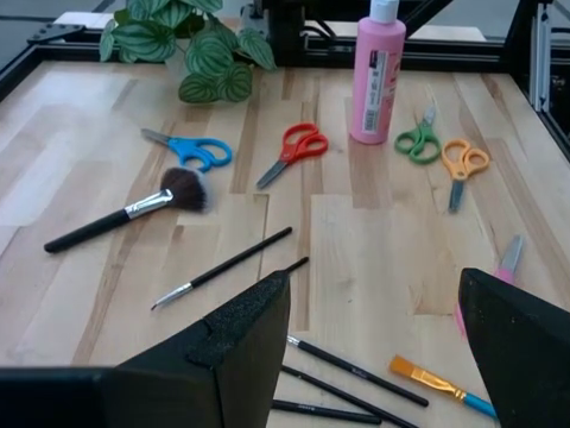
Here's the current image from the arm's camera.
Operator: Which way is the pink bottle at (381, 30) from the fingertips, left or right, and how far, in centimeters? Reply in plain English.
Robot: The lateral offset of the pink bottle at (381, 30) from the gripper fingertips is 2.8 centimeters right.
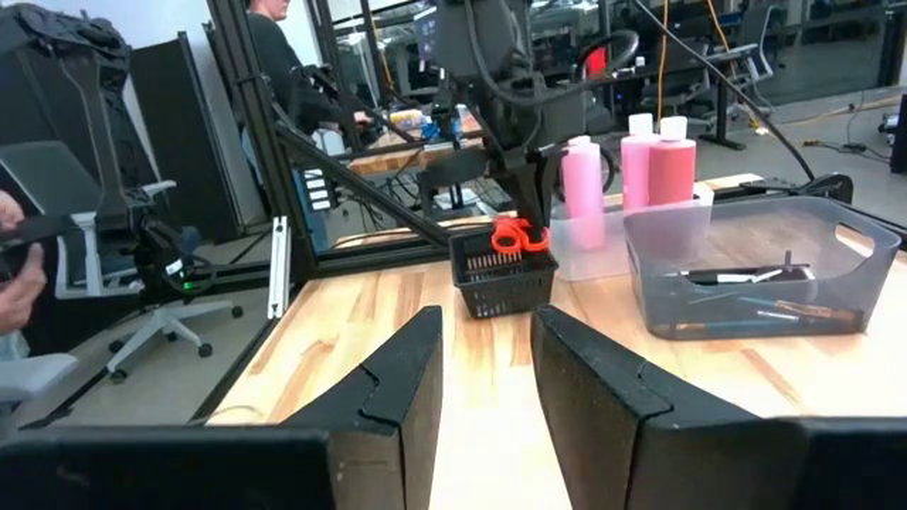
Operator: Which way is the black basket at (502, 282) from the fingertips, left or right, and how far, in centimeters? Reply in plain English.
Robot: The lateral offset of the black basket at (502, 282) from the gripper fingertips is 4.2 centimeters right.
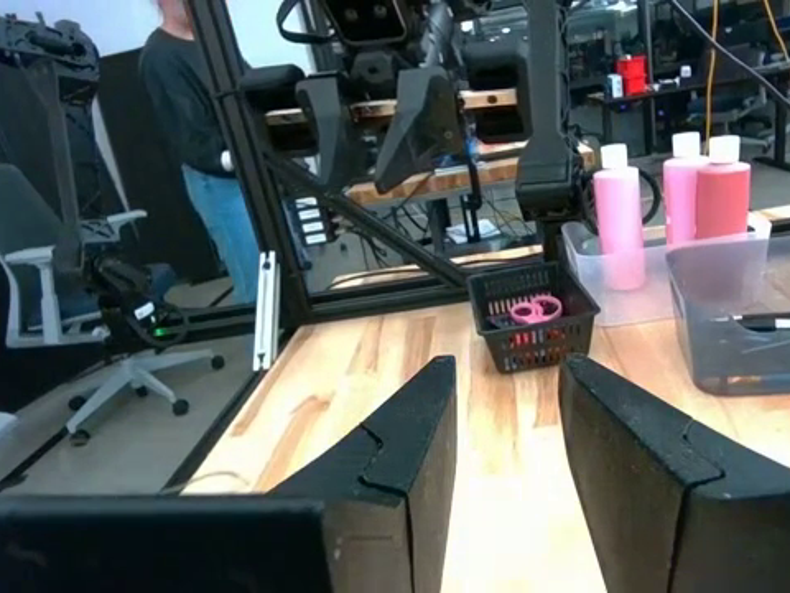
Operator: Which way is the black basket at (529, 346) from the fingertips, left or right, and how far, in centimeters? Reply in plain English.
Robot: The lateral offset of the black basket at (529, 346) from the gripper fingertips is 4.6 centimeters right.
